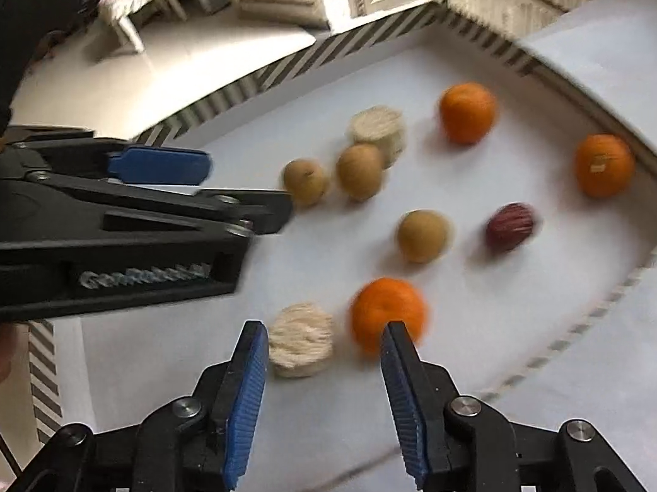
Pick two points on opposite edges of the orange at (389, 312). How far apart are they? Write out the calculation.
Actual size ≈ 3.0 cm
Edges: (350, 326), (423, 301)
Size in pixels = √((423 − 350)² + (326 − 301)²) = 77 px
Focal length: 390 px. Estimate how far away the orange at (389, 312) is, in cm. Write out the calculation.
Distance from the camera = focal length × actual size ÷ size in pixels = 390 × 3.0 ÷ 77 = 15.2 cm
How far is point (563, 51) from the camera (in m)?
0.232
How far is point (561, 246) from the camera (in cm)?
15.7
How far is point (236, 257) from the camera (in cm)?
10.2
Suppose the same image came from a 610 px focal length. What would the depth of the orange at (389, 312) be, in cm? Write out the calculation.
Distance from the camera = focal length × actual size ÷ size in pixels = 610 × 3.0 ÷ 77 = 23.8 cm
